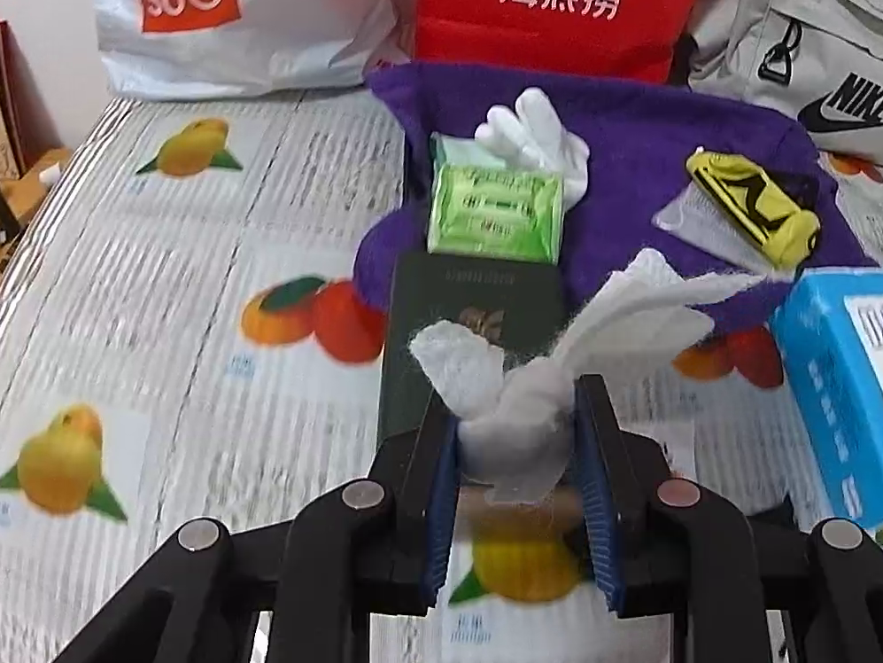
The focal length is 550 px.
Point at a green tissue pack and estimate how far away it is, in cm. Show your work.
Pixel: (496, 218)
Endpoints: (431, 206), (563, 219)
Apparent span = √((563 - 431)² + (219 - 206)²) = 133 px
Actual span ≈ 7.3 cm
Depth = focal length × actual span / apparent span = 550 × 7.3 / 133 = 30.2 cm
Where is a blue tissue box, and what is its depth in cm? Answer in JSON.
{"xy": [872, 400], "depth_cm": 24.1}
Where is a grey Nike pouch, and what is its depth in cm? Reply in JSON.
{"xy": [819, 63], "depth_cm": 43.0}
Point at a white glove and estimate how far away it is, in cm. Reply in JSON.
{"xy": [536, 138], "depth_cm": 34.0}
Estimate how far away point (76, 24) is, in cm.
44.0
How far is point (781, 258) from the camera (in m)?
0.349
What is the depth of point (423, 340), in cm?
11.8
